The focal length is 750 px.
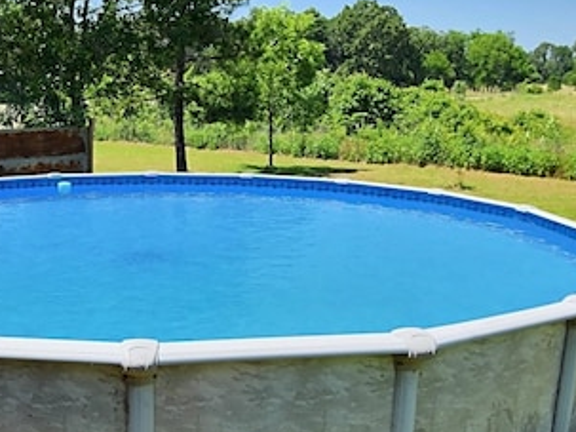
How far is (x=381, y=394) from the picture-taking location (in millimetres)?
4229

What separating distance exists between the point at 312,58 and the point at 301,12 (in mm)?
1550

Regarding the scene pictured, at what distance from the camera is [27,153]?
16.4 metres

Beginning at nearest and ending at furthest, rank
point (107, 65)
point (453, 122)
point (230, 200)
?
point (230, 200)
point (107, 65)
point (453, 122)

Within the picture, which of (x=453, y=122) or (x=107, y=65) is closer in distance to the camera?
(x=107, y=65)

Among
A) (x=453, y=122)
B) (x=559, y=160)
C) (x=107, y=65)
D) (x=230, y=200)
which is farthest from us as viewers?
(x=453, y=122)

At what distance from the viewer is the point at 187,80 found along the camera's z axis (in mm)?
21422

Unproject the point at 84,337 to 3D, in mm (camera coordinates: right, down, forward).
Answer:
(-1800, 1077, 6442)

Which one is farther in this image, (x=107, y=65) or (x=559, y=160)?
(x=559, y=160)

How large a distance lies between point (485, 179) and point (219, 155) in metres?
9.83

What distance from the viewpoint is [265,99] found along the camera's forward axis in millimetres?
22366

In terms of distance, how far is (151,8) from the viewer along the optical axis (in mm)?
19006

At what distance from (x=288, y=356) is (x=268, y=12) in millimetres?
19189

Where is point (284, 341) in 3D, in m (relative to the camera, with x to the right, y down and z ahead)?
(-0.03, 0.67, 4.01)

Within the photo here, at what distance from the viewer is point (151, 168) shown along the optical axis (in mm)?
22061

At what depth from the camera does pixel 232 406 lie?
12.9ft

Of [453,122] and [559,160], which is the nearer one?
[559,160]

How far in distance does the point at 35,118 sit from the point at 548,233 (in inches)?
528

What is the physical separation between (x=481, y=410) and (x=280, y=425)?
1374 mm

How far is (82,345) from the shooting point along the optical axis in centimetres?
374

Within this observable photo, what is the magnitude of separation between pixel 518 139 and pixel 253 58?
9134 mm

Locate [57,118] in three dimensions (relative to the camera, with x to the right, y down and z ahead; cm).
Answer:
(-588, -250, 1872)

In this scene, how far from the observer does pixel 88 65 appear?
1811 centimetres
